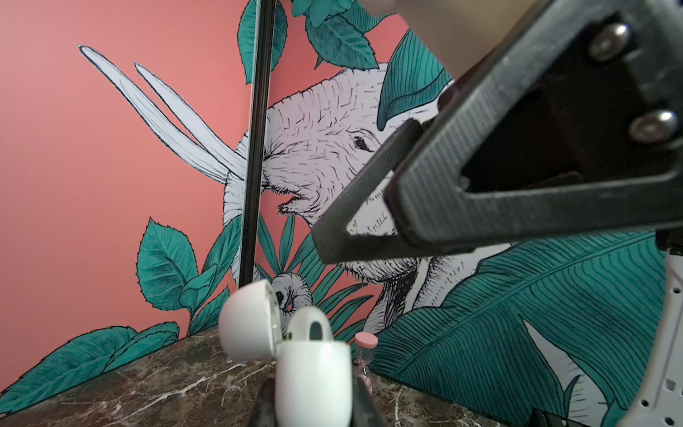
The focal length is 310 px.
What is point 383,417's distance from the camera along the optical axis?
53.7 centimetres

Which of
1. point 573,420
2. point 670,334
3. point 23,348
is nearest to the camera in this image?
point 670,334

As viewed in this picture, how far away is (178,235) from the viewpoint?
687mm

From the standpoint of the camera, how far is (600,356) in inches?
23.31

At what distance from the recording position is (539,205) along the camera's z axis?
0.07m

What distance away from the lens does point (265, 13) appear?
850mm

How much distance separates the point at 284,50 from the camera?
33.46 inches

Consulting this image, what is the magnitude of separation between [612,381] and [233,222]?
0.86 m

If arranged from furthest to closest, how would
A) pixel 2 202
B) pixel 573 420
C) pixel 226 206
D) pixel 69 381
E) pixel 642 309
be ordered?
pixel 226 206, pixel 573 420, pixel 642 309, pixel 69 381, pixel 2 202

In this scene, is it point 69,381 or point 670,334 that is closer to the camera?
point 670,334

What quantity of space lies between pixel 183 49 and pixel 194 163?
9.26 inches

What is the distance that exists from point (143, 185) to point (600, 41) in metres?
0.71

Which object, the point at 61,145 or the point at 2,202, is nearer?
the point at 2,202

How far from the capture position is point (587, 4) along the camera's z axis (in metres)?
0.08

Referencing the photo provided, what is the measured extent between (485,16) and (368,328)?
716 millimetres

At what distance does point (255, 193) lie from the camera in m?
0.88

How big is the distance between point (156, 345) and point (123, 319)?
109 mm

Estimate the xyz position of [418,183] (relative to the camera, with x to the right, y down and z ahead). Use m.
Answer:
(0.016, -0.006, 0.068)

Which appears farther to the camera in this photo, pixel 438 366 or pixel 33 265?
pixel 438 366

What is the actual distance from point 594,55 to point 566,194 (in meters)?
0.04

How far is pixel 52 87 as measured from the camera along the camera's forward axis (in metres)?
0.45

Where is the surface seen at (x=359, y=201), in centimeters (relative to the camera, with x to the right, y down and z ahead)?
(0.7, -0.5, 13.6)

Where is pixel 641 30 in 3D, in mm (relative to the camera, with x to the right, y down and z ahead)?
(68, -39, 78)
